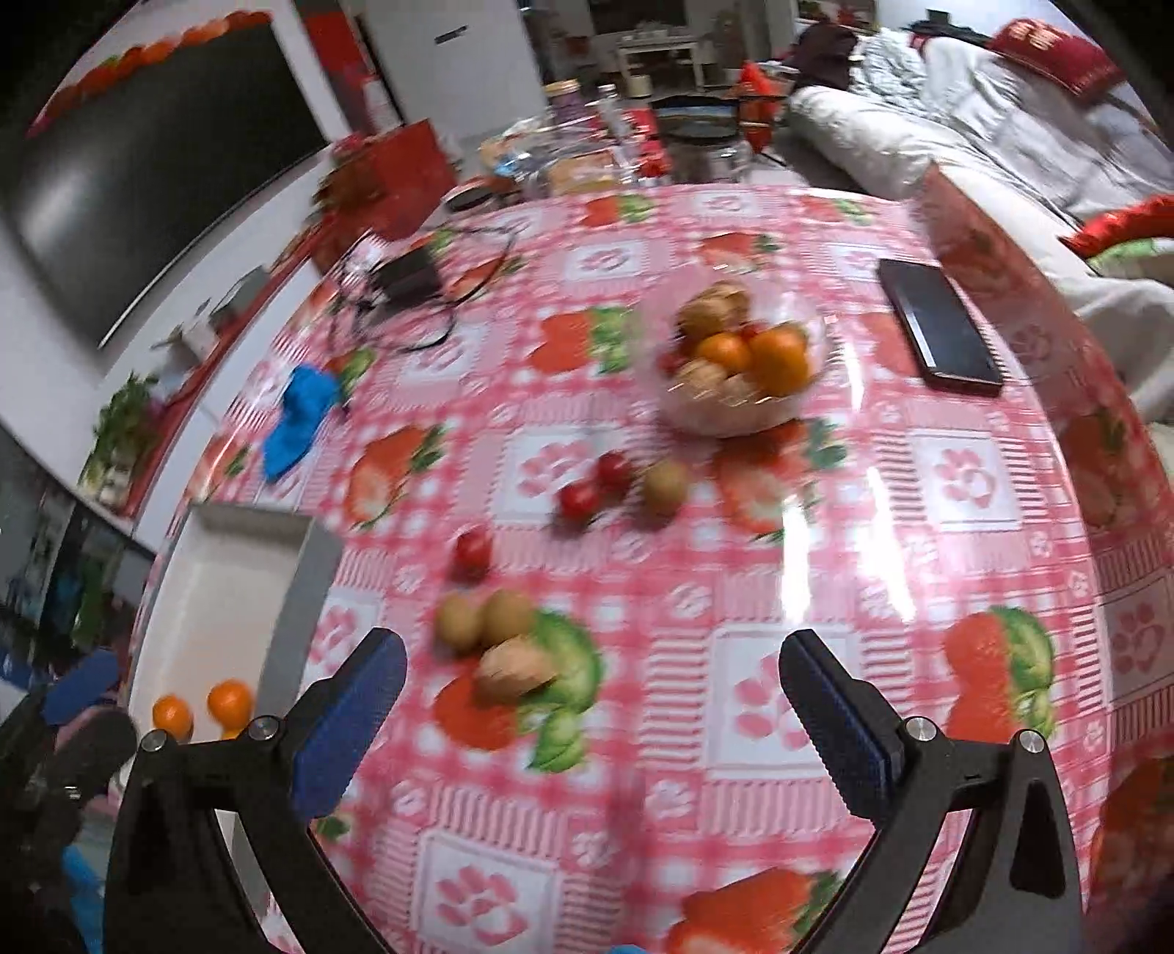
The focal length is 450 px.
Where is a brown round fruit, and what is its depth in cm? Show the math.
Position in the image: (507, 614)
Endpoints: (482, 617), (533, 617)
Apparent size = 533 − 482 = 51 px
True size ≈ 2.4 cm
Distance from the camera = focal length × true size / apparent size = 450 × 2.4 / 51 = 21.2 cm
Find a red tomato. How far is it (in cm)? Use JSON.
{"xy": [475, 544], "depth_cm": 22.8}
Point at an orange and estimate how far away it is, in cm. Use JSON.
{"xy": [723, 349], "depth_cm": 23.8}
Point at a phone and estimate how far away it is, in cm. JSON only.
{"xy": [952, 352], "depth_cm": 23.8}
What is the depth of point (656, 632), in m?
0.203
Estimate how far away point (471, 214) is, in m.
0.659
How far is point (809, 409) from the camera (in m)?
0.250
